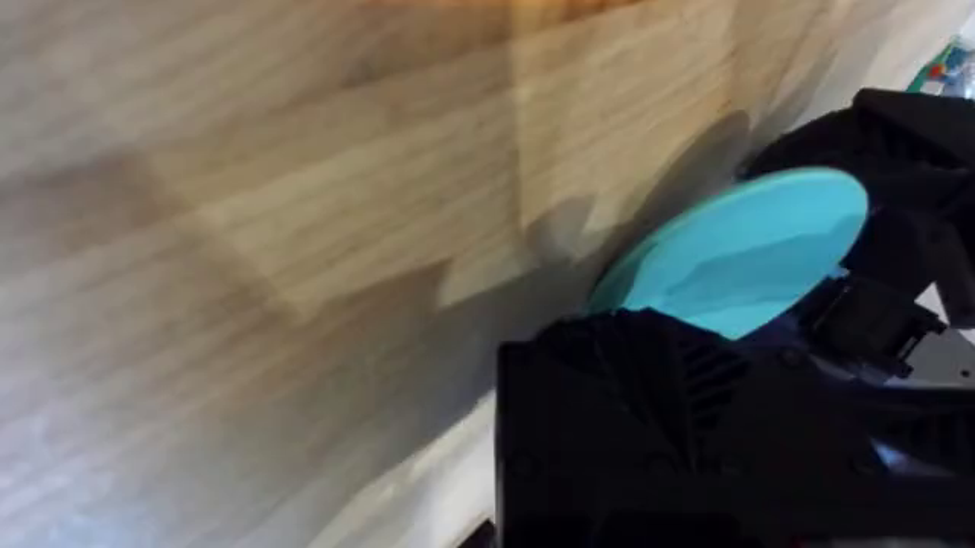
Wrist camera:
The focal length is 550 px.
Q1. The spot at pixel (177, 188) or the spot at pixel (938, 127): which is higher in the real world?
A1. spot at pixel (938, 127)

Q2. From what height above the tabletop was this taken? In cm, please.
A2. 5.2

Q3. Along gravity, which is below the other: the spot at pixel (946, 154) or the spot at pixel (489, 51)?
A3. spot at pixel (489, 51)

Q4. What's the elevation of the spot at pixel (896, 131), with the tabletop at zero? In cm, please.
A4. 4.1

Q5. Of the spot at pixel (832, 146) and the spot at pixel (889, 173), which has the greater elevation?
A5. spot at pixel (889, 173)

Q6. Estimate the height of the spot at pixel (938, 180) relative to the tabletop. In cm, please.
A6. 6.6

